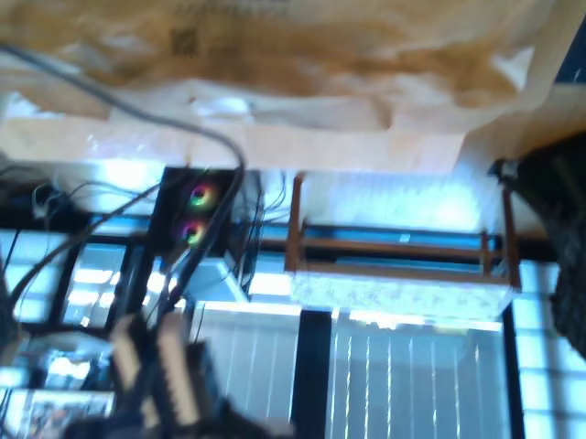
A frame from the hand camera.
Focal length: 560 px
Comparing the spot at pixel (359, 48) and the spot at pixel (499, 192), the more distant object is the spot at pixel (499, 192).
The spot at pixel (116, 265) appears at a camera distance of two hundred fifty-seven centimetres.
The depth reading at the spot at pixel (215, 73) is forty-seven centimetres.
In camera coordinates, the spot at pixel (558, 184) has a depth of one hundred eighty-one centimetres.
